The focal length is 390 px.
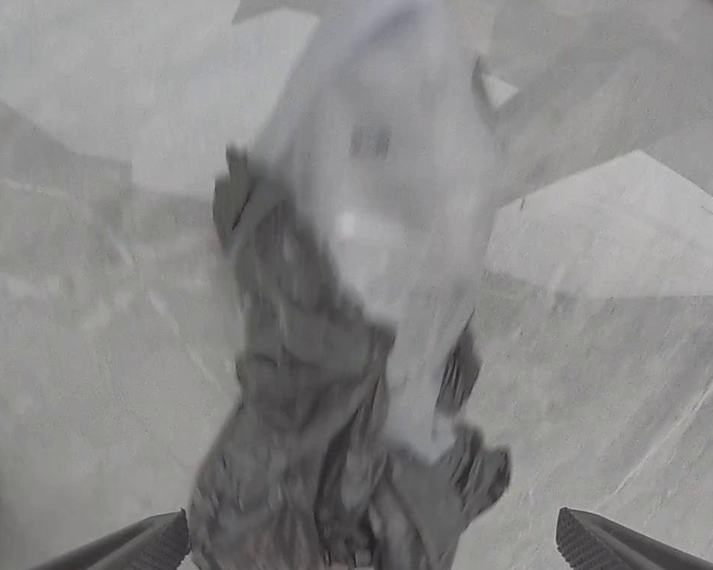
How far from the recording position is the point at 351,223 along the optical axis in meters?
0.081

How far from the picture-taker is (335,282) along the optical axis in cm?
8.3

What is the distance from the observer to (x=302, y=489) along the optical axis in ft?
0.278

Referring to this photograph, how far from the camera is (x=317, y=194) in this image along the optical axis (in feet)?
0.270

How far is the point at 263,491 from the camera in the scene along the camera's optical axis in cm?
8.8

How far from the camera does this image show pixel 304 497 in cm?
8.5

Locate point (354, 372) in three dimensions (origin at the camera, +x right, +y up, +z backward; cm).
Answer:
(0.0, -2.0, -8.6)

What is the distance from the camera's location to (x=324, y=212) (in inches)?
3.22

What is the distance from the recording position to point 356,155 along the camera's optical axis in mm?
80

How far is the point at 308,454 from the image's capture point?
0.086m
